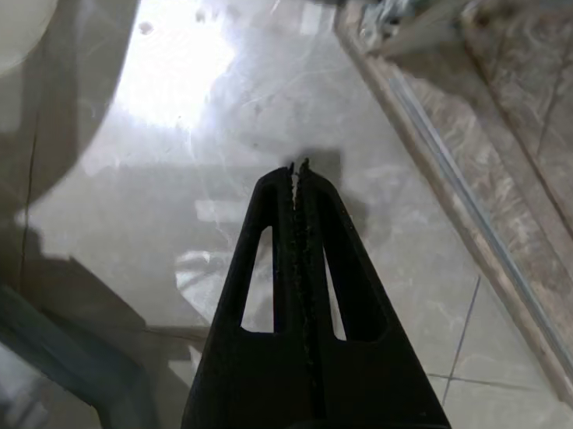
* **lens-to-floor at x=179, y=69 distance:** 23 in
* **the spot at pixel x=555, y=134 to the floor at x=179, y=69 dist:** 19 in
* **sensor-to-spot at pixel x=380, y=46 distance:** 22 in
* **the spot at pixel x=380, y=46 / the spot at pixel x=47, y=296 distance:** 20 in
* **spatial distance the spot at pixel x=472, y=119 to the spot at pixel x=415, y=60:** 4 in
* **camera range to the spot at pixel x=121, y=50:** 23 in
